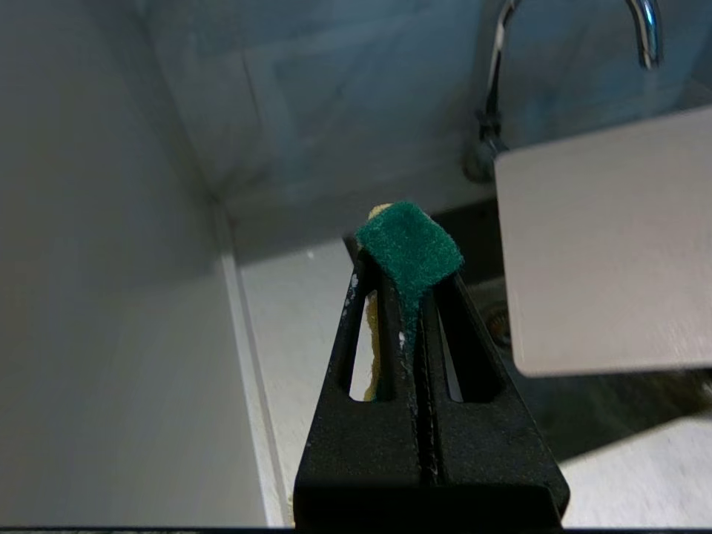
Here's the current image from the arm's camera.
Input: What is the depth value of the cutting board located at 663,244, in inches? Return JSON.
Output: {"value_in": 16.6}
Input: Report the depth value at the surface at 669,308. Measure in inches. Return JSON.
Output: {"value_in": 15.9}
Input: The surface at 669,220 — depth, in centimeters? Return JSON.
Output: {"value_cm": 42.6}
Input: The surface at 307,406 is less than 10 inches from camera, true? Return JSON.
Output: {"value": false}
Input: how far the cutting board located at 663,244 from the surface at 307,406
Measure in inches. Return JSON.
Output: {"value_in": 15.6}
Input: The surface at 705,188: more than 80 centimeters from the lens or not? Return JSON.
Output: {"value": false}
